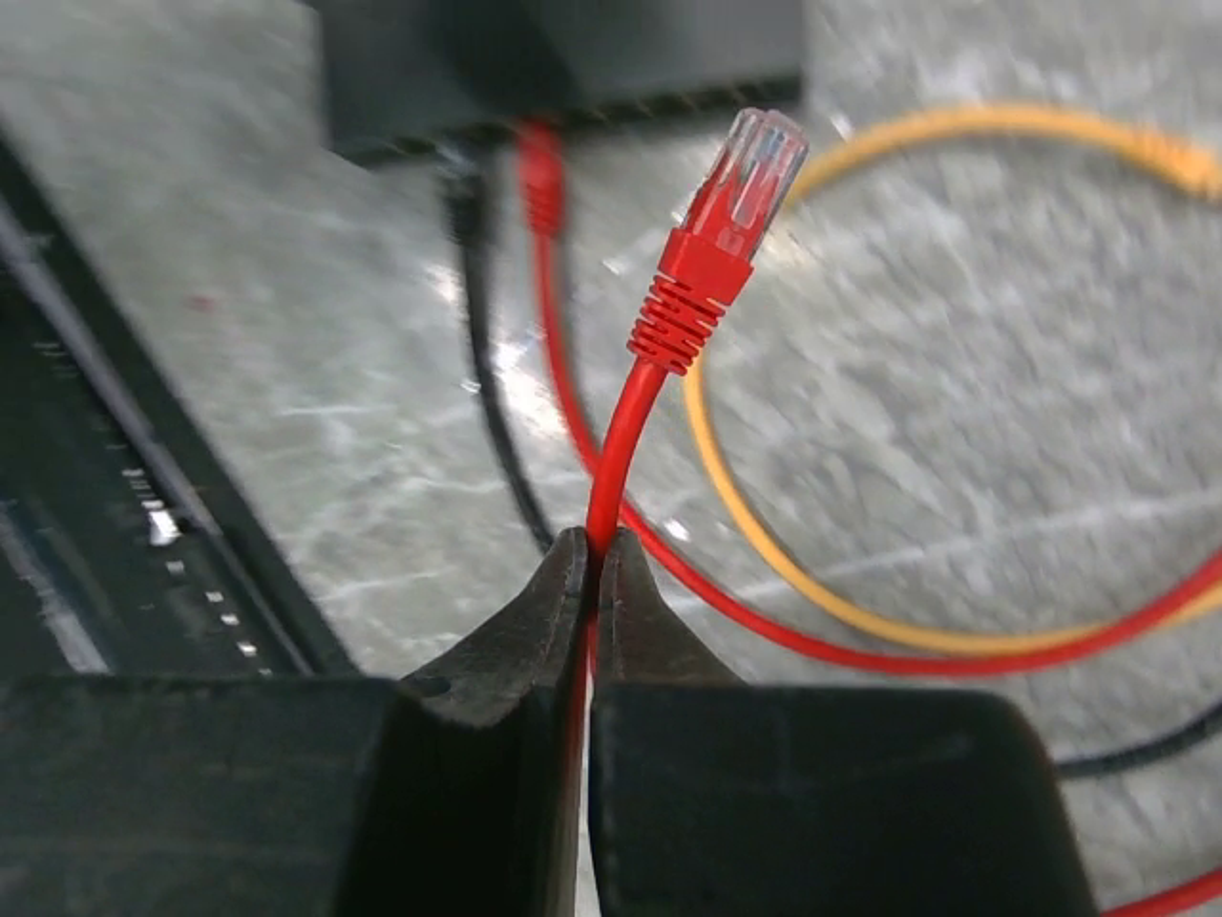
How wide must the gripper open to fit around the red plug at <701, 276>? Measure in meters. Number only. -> 0.012
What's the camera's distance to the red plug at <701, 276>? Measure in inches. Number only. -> 5.0
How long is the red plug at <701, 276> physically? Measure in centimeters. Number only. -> 4.5
